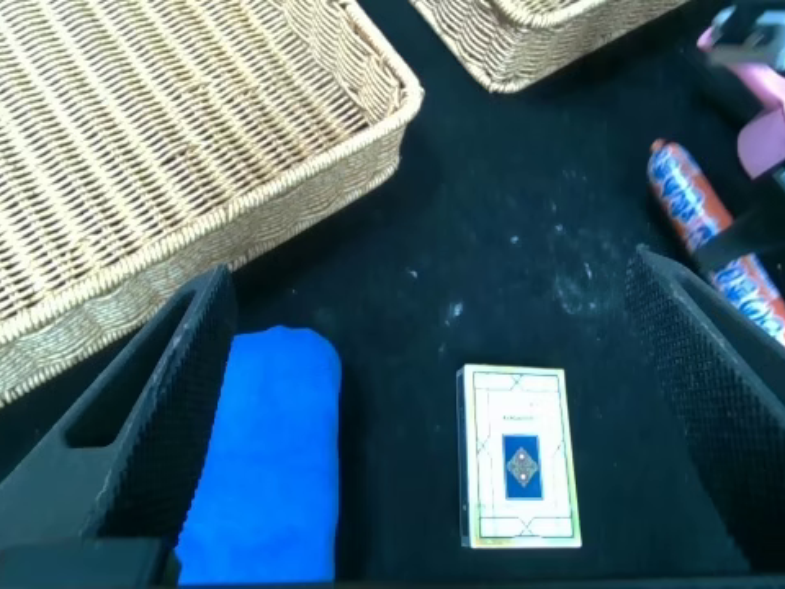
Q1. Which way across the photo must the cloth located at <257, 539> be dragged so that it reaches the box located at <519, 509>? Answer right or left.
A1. right

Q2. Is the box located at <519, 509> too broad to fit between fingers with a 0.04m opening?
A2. Yes

